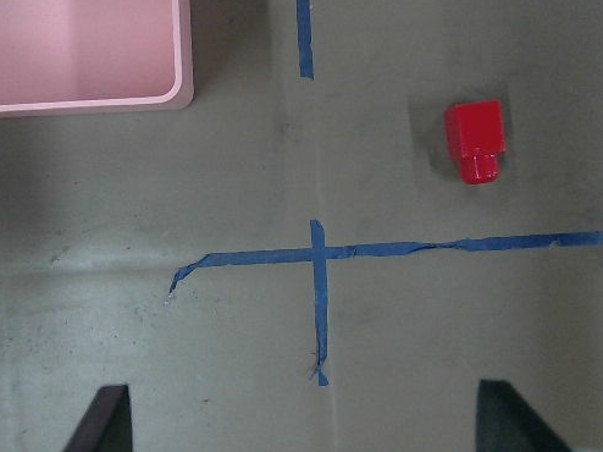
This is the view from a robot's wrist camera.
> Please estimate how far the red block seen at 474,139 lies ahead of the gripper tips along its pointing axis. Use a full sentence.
In the pointing direction, the distance still to close between the jaws and the red block seen at 474,139 is 9.7 in.
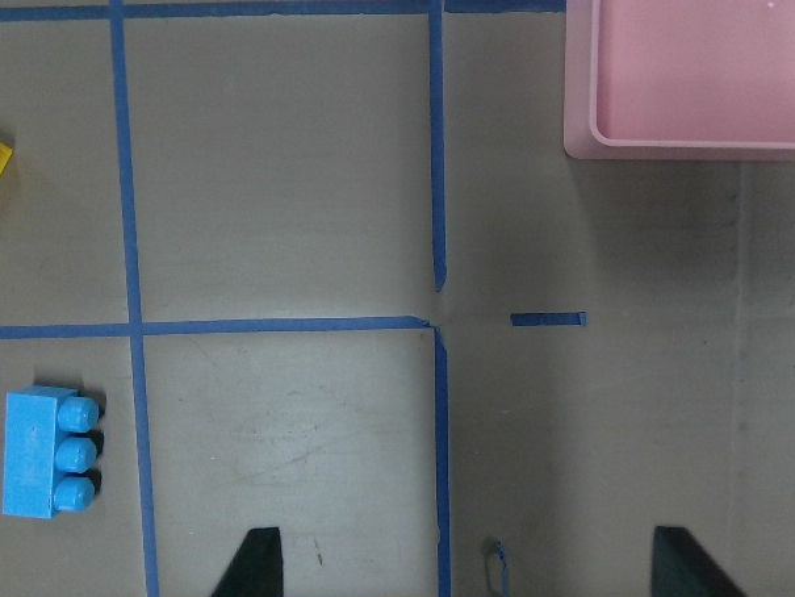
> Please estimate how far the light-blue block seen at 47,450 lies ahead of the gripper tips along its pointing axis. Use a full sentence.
In the pointing direction, the distance still to close between the jaws and the light-blue block seen at 47,450 is 11.4 in.
